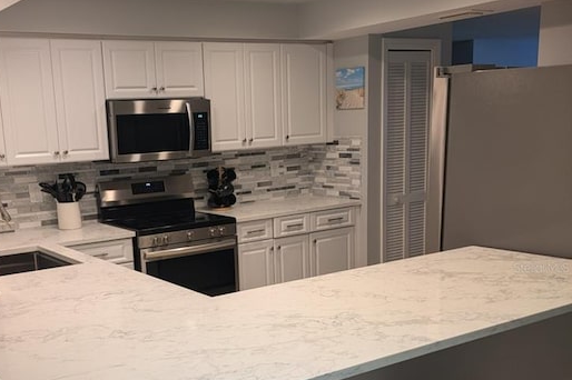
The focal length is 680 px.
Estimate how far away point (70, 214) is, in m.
4.434
